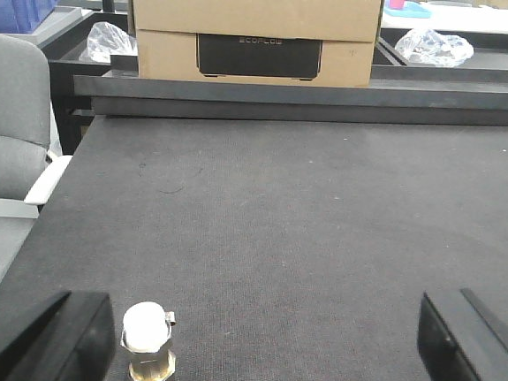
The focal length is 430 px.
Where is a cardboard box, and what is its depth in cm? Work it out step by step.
Position in the image: (317, 43)
Opposite edges: (138, 43), (374, 43)
Apparent span = 374 − 138 = 236 px
True span ≈ 45.7 cm
Distance from the camera = focal length × true span ÷ apparent span = 430 × 45.7 ÷ 236 = 83.3 cm
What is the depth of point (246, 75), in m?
0.87
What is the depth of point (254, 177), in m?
0.72
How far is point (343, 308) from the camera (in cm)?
50.0
